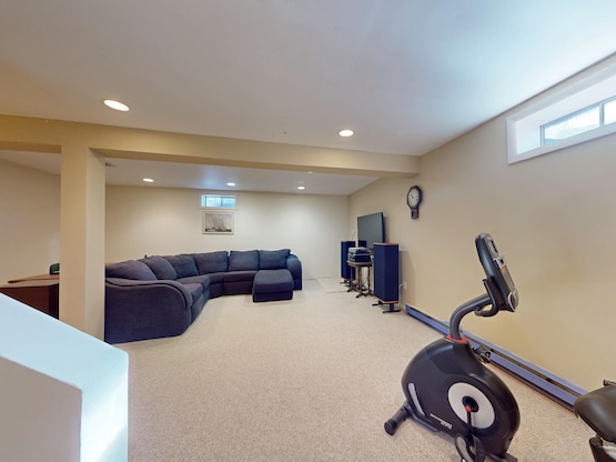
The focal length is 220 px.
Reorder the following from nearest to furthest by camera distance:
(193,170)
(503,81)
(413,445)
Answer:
1. (413,445)
2. (503,81)
3. (193,170)

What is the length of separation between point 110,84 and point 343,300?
3956 mm

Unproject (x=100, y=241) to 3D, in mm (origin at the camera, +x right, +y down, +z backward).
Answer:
(-2199, 113, -2295)

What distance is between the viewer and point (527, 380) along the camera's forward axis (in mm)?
1833

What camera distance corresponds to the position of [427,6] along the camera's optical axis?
1.07 m

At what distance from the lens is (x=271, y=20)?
115cm

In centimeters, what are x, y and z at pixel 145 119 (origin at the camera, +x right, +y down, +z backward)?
(-154, -106, -207)

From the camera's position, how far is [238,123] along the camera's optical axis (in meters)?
2.17

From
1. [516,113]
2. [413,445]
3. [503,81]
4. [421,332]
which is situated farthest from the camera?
[421,332]

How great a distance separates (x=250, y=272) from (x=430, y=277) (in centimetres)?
324

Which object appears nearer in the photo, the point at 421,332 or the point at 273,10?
the point at 273,10

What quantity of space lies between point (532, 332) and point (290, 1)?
2.89 m

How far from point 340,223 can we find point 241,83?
4708 mm

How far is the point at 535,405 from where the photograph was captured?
5.23 feet

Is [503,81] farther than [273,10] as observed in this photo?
Yes

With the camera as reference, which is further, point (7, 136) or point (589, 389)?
point (7, 136)

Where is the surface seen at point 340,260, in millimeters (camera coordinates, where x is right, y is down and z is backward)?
(887, 814, -6028)

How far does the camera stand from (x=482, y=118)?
83.1 inches

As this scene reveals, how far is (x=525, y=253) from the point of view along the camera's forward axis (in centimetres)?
188

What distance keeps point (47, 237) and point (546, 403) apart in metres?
6.92

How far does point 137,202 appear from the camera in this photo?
486cm

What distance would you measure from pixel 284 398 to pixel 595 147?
282 centimetres

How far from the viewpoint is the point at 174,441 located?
1323 mm
